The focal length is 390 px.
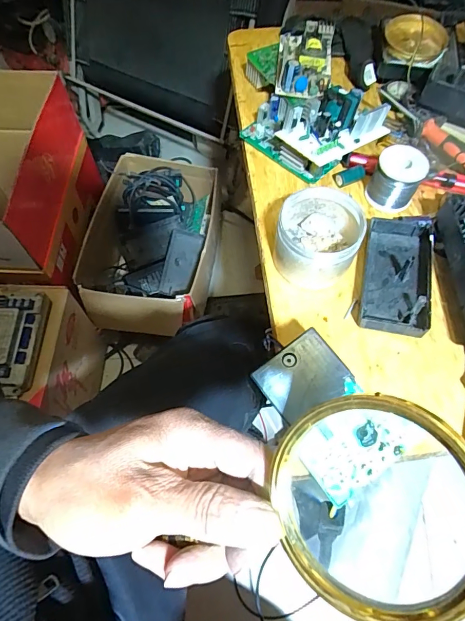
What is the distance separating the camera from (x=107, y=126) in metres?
1.341

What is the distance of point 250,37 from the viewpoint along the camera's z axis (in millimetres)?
606

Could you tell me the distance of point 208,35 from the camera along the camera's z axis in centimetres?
83.8

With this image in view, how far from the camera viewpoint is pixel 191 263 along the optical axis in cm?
93.8

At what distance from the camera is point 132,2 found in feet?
2.861

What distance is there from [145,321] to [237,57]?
0.519 m

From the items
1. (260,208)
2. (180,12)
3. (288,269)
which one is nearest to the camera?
(288,269)

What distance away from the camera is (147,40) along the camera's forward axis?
3.048ft

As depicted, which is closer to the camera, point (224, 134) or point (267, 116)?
point (267, 116)

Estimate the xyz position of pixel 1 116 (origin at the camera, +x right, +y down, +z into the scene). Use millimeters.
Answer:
(-494, -413, 843)

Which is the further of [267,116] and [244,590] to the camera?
[244,590]

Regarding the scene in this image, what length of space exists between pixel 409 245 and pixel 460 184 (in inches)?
4.46

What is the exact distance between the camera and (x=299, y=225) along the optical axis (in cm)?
43.0

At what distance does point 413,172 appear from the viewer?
42.7 centimetres

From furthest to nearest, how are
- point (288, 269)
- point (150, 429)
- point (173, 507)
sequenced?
1. point (288, 269)
2. point (150, 429)
3. point (173, 507)

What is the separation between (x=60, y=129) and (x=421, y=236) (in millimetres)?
872

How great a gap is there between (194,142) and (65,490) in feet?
3.947

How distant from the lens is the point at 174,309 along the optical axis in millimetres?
818

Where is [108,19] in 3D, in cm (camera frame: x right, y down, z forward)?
(-29.3, -68.7, 93.4)

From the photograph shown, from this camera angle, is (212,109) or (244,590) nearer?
(244,590)

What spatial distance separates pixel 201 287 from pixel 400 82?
51.5 centimetres

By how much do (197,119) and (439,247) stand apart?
712 mm

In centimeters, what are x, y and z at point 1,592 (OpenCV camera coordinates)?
(-15.2, 18.6, 26.0)
